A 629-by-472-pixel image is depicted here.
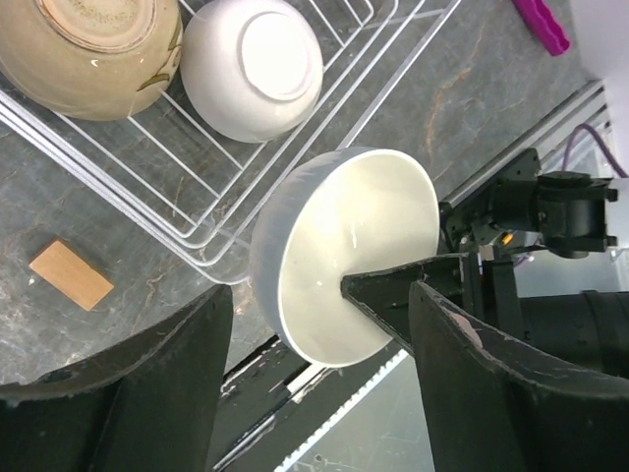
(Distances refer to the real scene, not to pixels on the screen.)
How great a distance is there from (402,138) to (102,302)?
0.332 m

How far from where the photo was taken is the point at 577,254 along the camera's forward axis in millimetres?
451

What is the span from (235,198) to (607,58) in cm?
62.0

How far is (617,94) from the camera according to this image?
0.650m

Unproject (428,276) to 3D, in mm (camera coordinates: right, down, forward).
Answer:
(66, 24, 245)

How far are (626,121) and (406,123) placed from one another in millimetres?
449

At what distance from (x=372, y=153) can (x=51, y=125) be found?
0.769ft

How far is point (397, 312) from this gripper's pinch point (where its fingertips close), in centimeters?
11.3

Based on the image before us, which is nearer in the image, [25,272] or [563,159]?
[25,272]

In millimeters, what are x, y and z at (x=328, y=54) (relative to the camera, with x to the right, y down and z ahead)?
(14, -172, 403)

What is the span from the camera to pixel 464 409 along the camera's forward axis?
0.293 ft

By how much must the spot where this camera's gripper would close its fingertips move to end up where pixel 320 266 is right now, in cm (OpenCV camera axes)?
(0.3, 0.0, 11.3)

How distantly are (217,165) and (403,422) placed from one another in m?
0.376

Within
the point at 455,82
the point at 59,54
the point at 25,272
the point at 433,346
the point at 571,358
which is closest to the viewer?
the point at 433,346

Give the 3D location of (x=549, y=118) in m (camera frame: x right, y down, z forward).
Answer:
(0.338, -0.168, 0.598)

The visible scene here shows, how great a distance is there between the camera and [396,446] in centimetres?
51.1

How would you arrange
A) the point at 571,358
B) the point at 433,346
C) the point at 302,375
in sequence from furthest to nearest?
the point at 302,375 → the point at 571,358 → the point at 433,346

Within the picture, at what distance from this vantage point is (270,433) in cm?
41.7

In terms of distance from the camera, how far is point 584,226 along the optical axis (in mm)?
423

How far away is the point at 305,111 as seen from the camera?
1.072ft

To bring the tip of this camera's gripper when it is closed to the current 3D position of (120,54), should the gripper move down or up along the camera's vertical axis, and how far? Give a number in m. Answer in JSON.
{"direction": "up", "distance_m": 0.120}

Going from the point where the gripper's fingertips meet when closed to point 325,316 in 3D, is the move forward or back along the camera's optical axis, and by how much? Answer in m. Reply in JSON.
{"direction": "forward", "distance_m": 0.105}

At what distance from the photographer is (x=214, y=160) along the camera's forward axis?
1.184 feet

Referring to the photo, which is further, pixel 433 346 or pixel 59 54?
pixel 59 54

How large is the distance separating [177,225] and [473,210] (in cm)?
35.3

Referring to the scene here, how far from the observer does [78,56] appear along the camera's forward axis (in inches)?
8.99

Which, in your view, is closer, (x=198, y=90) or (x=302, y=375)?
(x=198, y=90)
